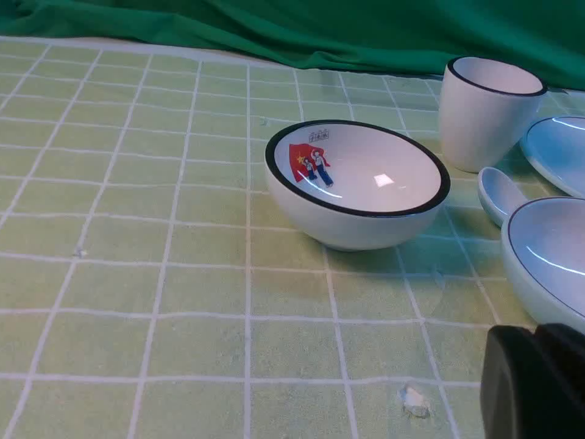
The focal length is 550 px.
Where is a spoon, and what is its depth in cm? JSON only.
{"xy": [501, 196], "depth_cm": 40.3}
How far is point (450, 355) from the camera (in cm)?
29.4
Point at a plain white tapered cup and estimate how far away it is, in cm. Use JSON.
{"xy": [492, 93], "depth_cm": 40.1}
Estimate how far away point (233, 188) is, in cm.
39.2
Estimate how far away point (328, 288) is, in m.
0.323
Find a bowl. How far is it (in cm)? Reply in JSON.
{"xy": [357, 180], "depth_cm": 38.6}
